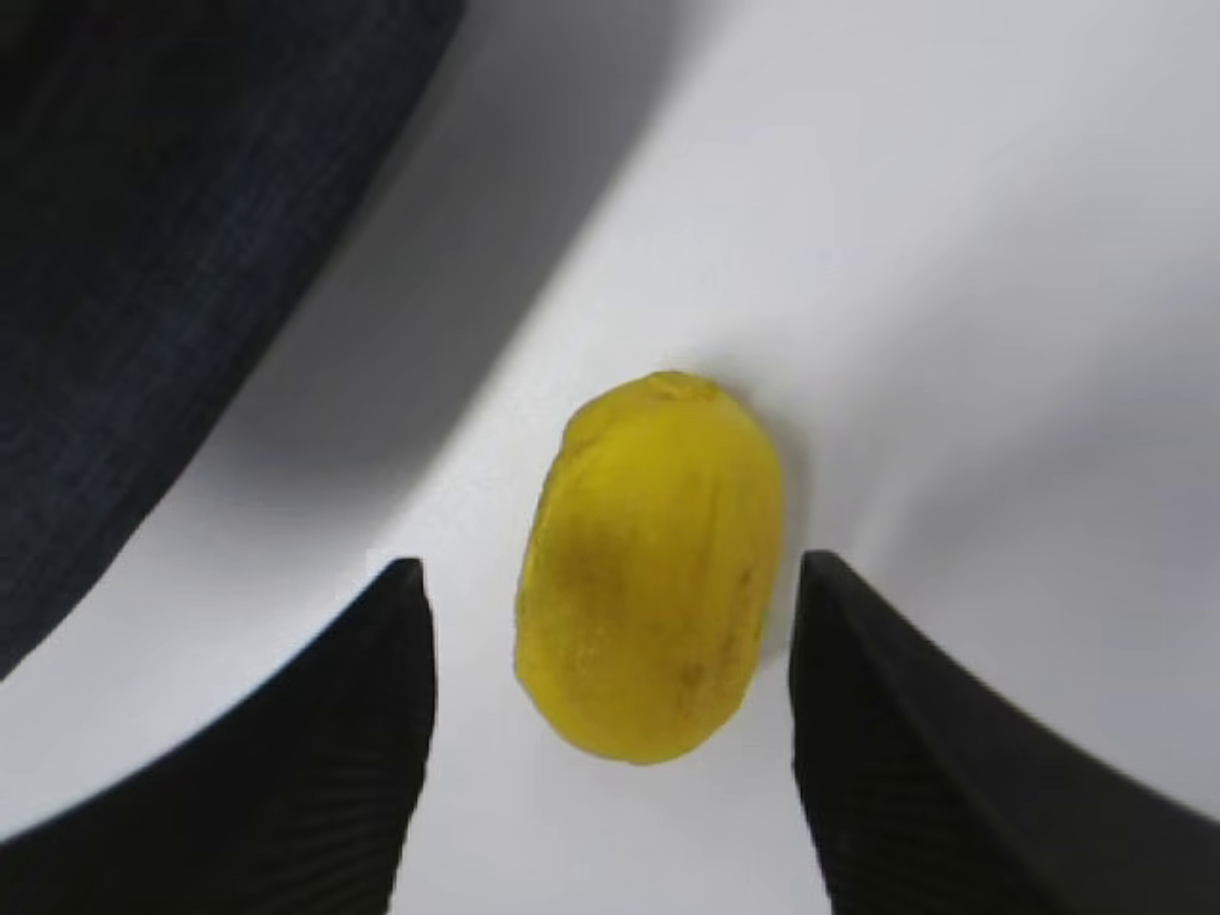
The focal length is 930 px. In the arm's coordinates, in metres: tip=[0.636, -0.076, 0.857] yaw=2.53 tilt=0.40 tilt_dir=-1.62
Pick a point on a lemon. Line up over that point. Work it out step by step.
Lemon: at (649, 561)
Spot straight below the gripper: (644, 562)
Error right in the picture ≈ 0.001 m
Error up in the picture ≈ 0.001 m
Picture right, in the arm's axes = (cos(yaw), sin(yaw)) = (cos(2.53), sin(2.53)) = (-0.819, 0.574)
Picture up, in the arm's axes = (-sin(yaw), cos(yaw)) = (-0.574, -0.819)
Move = error right · picture right + error up · picture up = 0.001 · (-0.819, 0.574) + 0.001 · (-0.574, -0.819) = (-0.001, 0.000) m
Goal = tip + move = (0.636, -0.076) + (-0.001, 0.000) = (0.635, -0.076) m
Distance to move = √((-0.001)² + 0.000²) = 0.001 m
Lined up before moving (within 0.02 m)? 0.001 < 0.02, so yes
